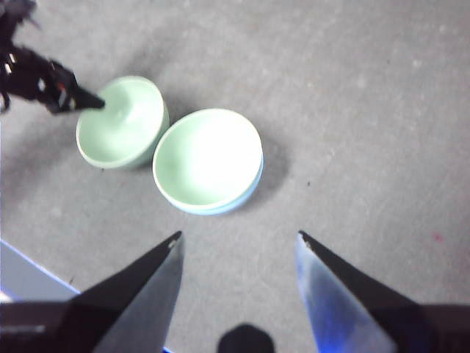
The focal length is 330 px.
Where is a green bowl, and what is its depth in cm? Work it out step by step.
Location: (118, 135)
Edges: (99, 167), (146, 79)
Size in the image = √((146 − 99)² + (167 − 79)²) = 100 px
Actual size ≈ 14.7 cm
Depth = focal length × actual size / size in the image = 330 × 14.7 / 100 = 48.5 cm
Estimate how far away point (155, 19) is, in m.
0.62
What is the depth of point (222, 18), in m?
0.60
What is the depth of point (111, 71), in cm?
58.2
